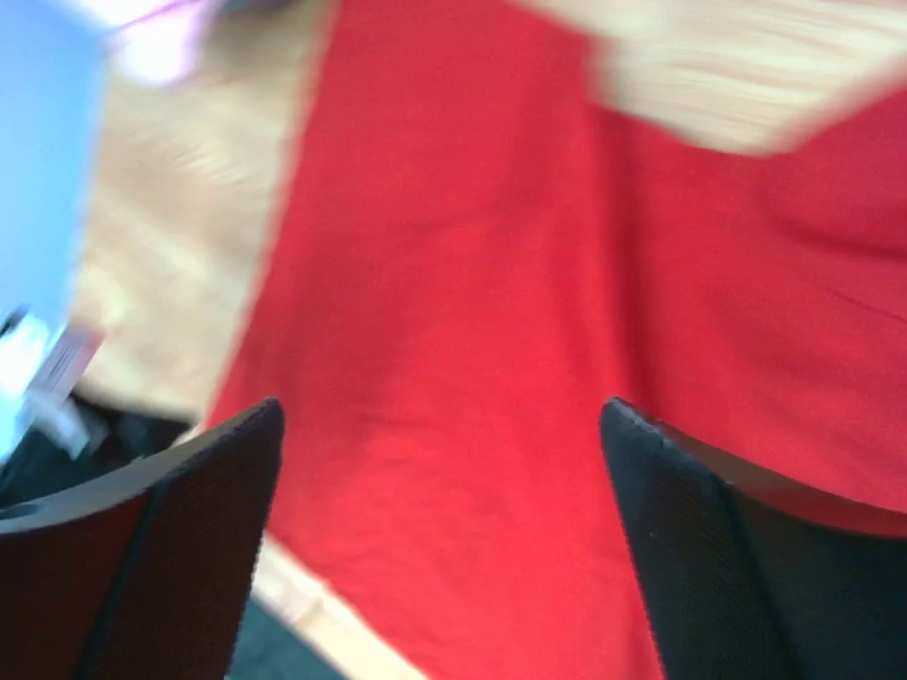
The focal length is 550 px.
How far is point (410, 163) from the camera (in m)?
0.40
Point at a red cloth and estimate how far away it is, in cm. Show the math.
Pixel: (505, 255)
Edges: (267, 277), (895, 474)
Span in pixels = √((895 - 267)² + (474 - 277)²) = 658 px
Actual span ≈ 45.0 cm
Distance = focal length × actual span / span in pixels = 550 × 45.0 / 658 = 37.6 cm
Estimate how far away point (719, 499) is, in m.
0.09
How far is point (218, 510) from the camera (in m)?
0.11
